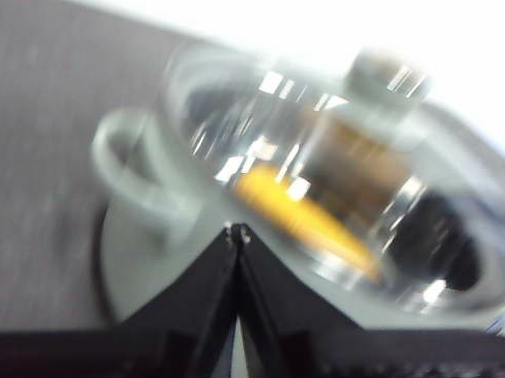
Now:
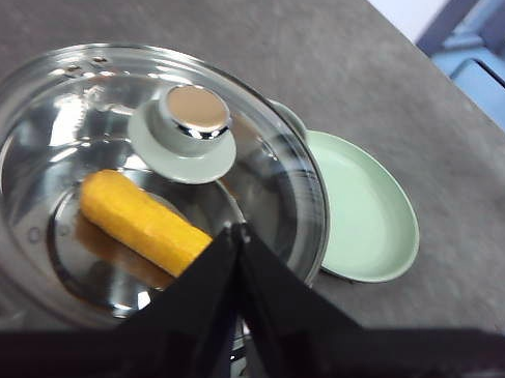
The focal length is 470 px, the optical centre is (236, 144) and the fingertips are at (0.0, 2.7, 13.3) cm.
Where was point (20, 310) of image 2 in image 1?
[188, 192]
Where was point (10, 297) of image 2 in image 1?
[183, 172]
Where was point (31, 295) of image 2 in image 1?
[205, 175]
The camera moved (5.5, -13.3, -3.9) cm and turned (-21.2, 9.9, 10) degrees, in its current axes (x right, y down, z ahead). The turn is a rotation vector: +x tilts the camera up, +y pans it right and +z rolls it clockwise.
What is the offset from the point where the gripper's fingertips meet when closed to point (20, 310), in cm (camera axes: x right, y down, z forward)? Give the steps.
In image 1: (188, 192)
Lens distortion: small
With the camera's turn undone = (188, 192) rotated by (21.2, -9.9, -10) degrees = (94, 30)
Disparity in y = 30 - 310 = -280 px
Pixels from centre = 30 - 144 = -114 px
Depth = (focal length × move down - pixels from centre × move ahead) / disparity = (470 × (-13.3) - (-114) × (-3.9)) / (-280) = (-6251 - 444.6) / (-280) = -6695.6 / (-280) = 23.9 cm
Right of the camera = (x - centre x) × depth / focal length = (20 - 236) × 23.9 / 470 = -11.0 cm
Down from the camera = (y - centre y) × depth / focal length = (310 - 144) × 23.9 / 470 = 8.4 cm
Offset = (right, down, depth) - fingertips = (-11.0, 8.4, 23.9) - (0.0, 2.7, 13.3) = (-11.0, 5.7, 10.6) cm
Between the fingers? no
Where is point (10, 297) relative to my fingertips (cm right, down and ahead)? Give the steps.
In image 1: (183, 172)
Lens distortion: small
With the camera's turn undone = (183, 172) rotated by (21.2, -9.9, -10) degrees = (83, 9)
Disparity in y = 9 - 297 = -288 px
Pixels from centre = 9 - 144 = -135 px
Depth = (focal length × move down - pixels from centre × move ahead) / disparity = (470 × (-13.3) - (-135) × (-3.9)) / (-288) = (-6251 - 526.5) / (-288) = -6777.5 / (-288) = 23.5 cm
Right of the camera = (x - centre x) × depth / focal length = (10 - 236) × 23.5 / 470 = -11.3 cm
Down from the camera = (y - centre y) × depth / focal length = (297 - 144) × 23.5 / 470 = 7.7 cm
Offset = (right, down, depth) - fingertips = (-11.3, 7.7, 23.5) - (0.0, 2.7, 13.3) = (-11.3, 5.0, 10.2) cm
Between the fingers? no
